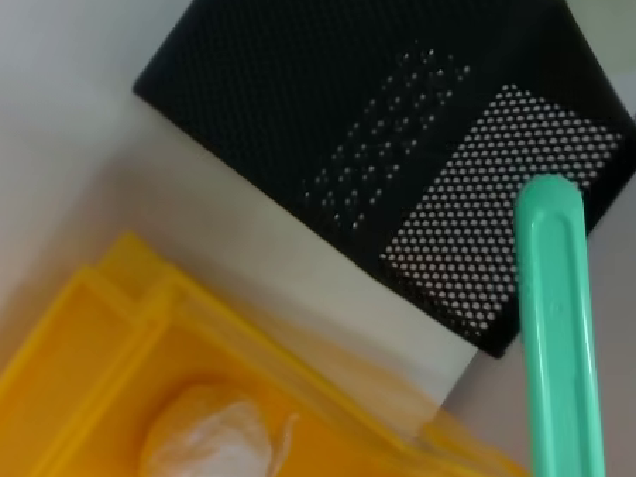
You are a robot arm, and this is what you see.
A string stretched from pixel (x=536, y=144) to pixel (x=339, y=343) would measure 15.9 centimetres.
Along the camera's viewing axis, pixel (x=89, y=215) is 26.7 centimetres out.
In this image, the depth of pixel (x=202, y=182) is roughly 28.7 centimetres.
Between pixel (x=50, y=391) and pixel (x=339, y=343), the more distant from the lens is pixel (x=339, y=343).
